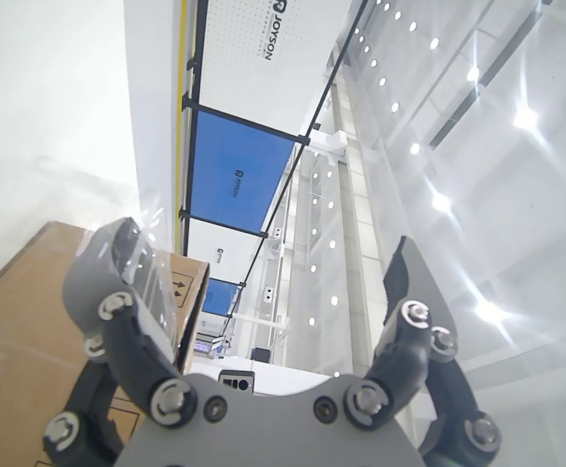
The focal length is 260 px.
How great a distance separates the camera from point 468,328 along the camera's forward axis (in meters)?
4.744

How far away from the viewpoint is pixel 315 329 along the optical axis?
7.412m

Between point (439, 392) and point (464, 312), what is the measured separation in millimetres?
5966

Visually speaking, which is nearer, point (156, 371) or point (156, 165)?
point (156, 371)

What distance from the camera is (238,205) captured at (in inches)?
122.25

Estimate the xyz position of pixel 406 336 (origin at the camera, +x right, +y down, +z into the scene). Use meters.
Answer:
(0.036, 0.031, 0.079)

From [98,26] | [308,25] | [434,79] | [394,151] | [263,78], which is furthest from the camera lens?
[394,151]

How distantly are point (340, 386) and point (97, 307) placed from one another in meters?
0.075

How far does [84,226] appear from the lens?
0.301 metres

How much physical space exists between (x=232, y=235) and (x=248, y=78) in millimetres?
1962

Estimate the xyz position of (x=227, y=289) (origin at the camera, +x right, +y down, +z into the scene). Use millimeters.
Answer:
(-916, 925, 4330)

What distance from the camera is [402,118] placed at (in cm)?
639.0

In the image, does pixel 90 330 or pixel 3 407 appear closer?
pixel 90 330

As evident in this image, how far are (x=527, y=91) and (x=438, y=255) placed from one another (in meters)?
3.236

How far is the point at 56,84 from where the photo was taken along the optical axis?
19.8 cm

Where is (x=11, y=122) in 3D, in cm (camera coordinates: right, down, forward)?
(-20.1, -8.2, 17.0)

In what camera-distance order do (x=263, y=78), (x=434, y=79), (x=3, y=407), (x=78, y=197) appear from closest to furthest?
(x=3, y=407), (x=78, y=197), (x=263, y=78), (x=434, y=79)

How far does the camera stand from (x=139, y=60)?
4.499 ft

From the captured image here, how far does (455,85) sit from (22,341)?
6858 millimetres

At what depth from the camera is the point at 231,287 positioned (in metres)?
4.273

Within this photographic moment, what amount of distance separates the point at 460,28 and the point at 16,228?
23.860ft

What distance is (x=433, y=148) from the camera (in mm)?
5776

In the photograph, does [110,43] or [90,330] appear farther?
[110,43]
